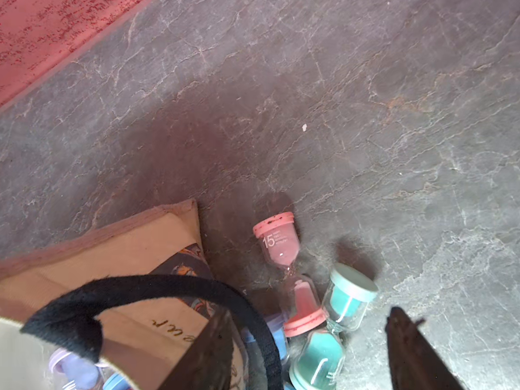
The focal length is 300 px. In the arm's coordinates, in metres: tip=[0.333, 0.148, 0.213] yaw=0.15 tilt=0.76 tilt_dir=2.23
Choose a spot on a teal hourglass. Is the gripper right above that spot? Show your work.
Teal hourglass: pixel (324, 352)
Going straight down, the gripper lands at: (397, 257)
Error right in the picture: about -0.063 m
Error up in the picture: about -0.078 m
Picture right, in the arm's axes = (cos(yaw), sin(yaw)) = (cos(0.15), sin(0.15)) = (0.989, 0.149)
Picture up, in the arm's axes = (-sin(yaw), cos(yaw)) = (-0.149, 0.989)
Move = error right * picture right + error up * picture up = -0.063 * (0.989, 0.149) + (-0.078) * (-0.149, 0.989) = (-0.051, -0.087) m
Target = tip + move = (0.333, 0.148) + (-0.051, -0.087) = (0.282, 0.061) m
Length of the move = sqrt((-0.051)^2 + (-0.087)^2) = 0.101 m
Lined up (within 0.02 m)? 0.101 >= 0.02, so no
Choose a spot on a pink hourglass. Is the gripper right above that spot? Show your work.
Pink hourglass: pixel (283, 251)
Going straight down, the gripper lands at: (397, 257)
Error right in the picture: about -0.100 m
Error up in the picture: about 0.004 m
Picture right, in the arm's axes = (cos(yaw), sin(yaw)) = (cos(0.15), sin(0.15)) = (0.989, 0.149)
Picture up, in the arm's axes = (-sin(yaw), cos(yaw)) = (-0.149, 0.989)
Move = error right * picture right + error up * picture up = -0.100 * (0.989, 0.149) + 0.004 * (-0.149, 0.989) = (-0.099, -0.011) m
Target = tip + move = (0.333, 0.148) + (-0.099, -0.011) = (0.234, 0.137) m
Length of the move = sqrt((-0.099)^2 + (-0.011)^2) = 0.100 m
Lined up (within 0.02 m)? 0.100 >= 0.02, so no
